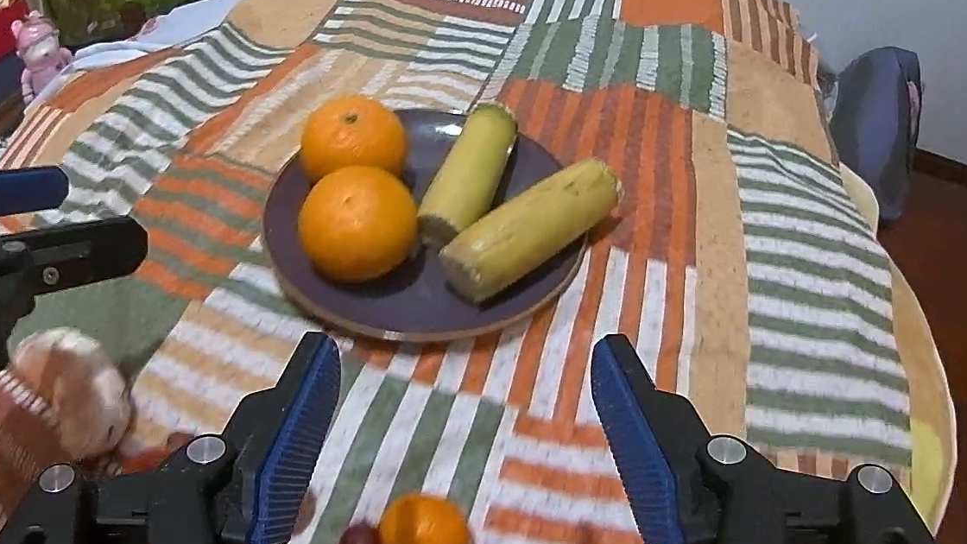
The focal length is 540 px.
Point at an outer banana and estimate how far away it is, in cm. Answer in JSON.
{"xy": [503, 246], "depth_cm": 26.8}
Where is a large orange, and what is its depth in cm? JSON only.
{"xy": [355, 223], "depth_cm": 26.6}
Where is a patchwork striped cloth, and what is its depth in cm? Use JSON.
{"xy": [738, 265], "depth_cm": 29.8}
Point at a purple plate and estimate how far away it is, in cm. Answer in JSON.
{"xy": [407, 305], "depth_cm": 28.1}
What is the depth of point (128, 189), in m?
0.34
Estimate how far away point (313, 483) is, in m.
0.21
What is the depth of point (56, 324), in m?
0.26
